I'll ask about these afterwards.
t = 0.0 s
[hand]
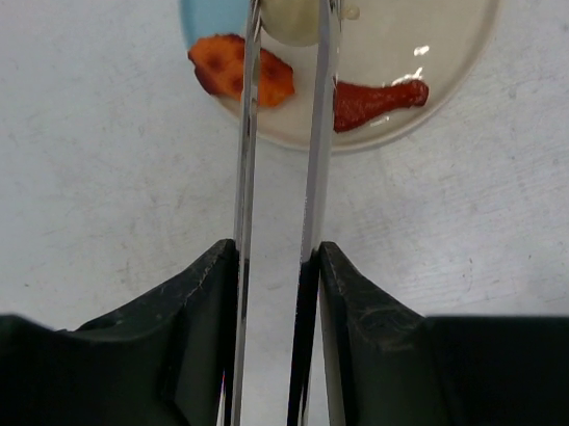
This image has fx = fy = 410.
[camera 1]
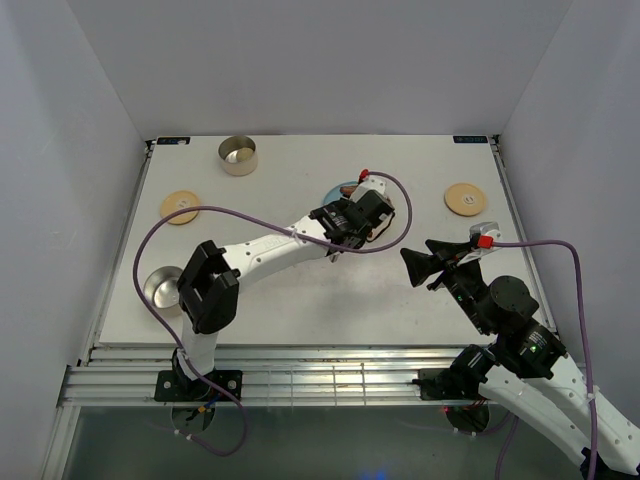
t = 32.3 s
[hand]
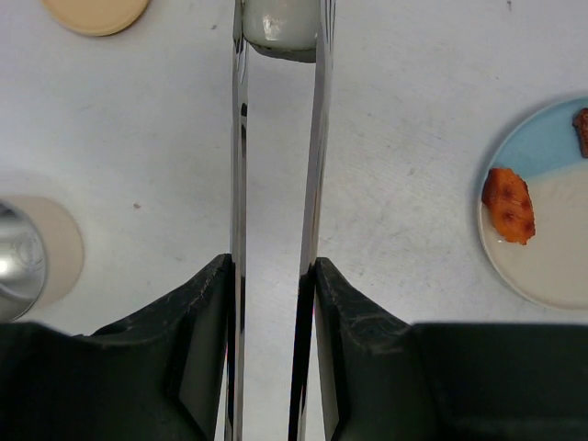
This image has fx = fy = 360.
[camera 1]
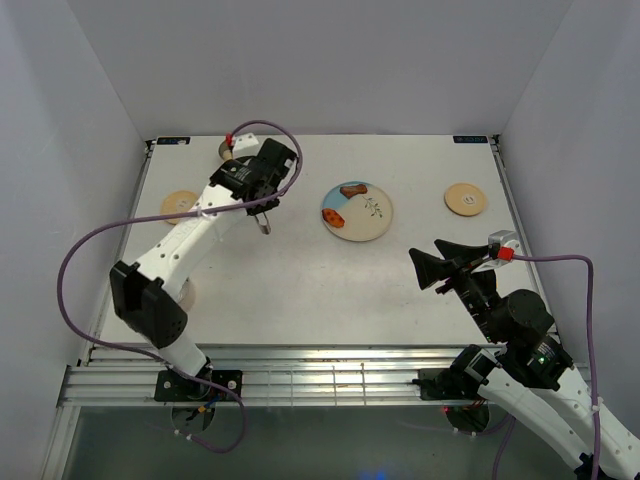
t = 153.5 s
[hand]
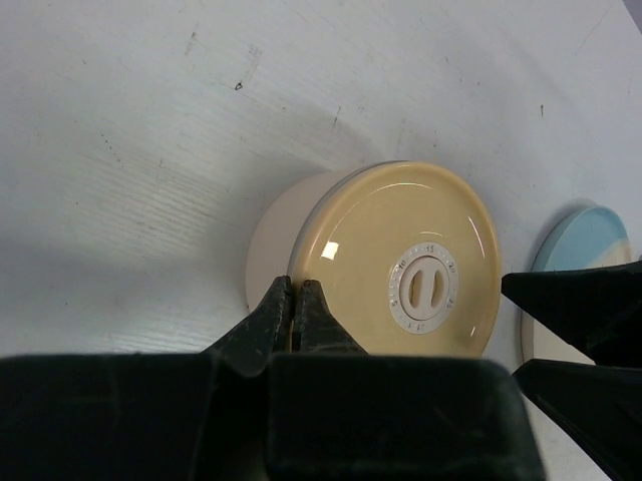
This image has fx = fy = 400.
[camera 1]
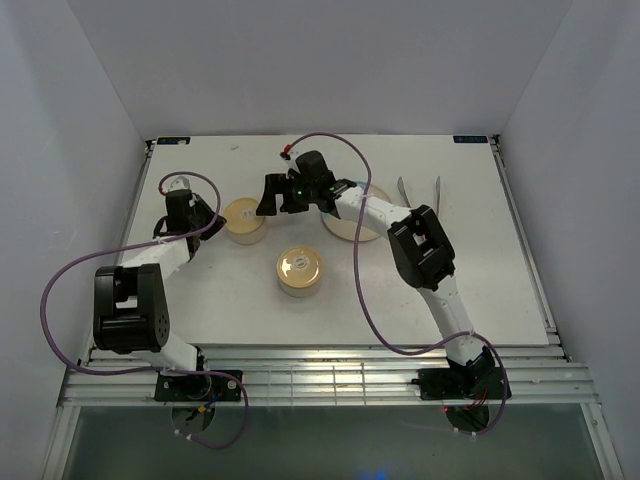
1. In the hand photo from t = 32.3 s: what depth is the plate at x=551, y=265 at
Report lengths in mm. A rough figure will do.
354 millimeters, roughly.
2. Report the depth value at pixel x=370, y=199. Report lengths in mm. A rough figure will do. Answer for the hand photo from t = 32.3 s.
The camera is 359 millimeters from pixel x=370, y=199.
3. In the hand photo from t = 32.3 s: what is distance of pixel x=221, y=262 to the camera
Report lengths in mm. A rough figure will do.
Somewhere near 133 millimeters.
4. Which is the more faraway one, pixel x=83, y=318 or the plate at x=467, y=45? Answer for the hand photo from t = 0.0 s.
The farther one is pixel x=83, y=318.
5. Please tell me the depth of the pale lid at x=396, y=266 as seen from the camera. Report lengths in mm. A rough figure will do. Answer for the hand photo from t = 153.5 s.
167 millimeters.
